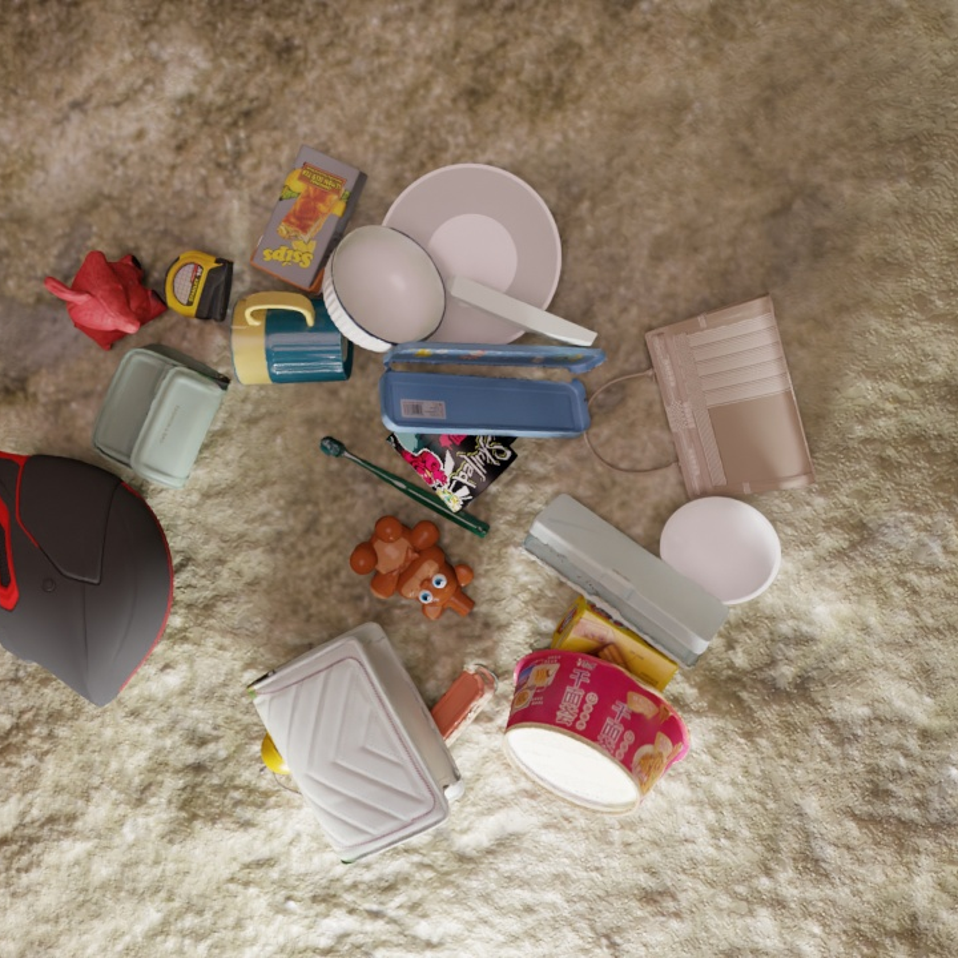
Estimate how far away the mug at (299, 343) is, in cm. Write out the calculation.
Endpoints: (230, 345), (352, 345)
Real size ≈ 11.5 cm
Size in the image = 352 - 230 = 122 px
Focal length ≈ 1220 px
Distance from the camera = focal length × real size / size in the image = 1220 × 11.5 / 122 = 115.0 cm
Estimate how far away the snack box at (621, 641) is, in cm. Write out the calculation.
Endpoints: (563, 618), (664, 689)
Real size ≈ 11.9 cm
Size in the image = √((664 - 563)² + (689 - 618)²) = 123 px
Distance from the camera = focal length × real size / size in the image = 1220 × 11.9 / 123 = 118.0 cm
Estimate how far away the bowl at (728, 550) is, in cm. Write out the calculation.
Endpoints: (674, 512), (772, 582)
Real size ≈ 11.5 cm
Size in the image = √((772 - 674)² + (582 - 512)²) = 120 px
Distance from the camera = focal length × real size / size in the image = 1220 × 11.5 / 120 = 116.9 cm
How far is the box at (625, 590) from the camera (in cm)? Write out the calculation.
Endpoints: (537, 515), (711, 640)
Real size ≈ 20.2 cm
Size in the image = √((711 - 537)² + (640 - 515)²) = 214 px
Distance from the camera = focal length × real size / size in the image = 1220 × 20.2 / 214 = 115.2 cm
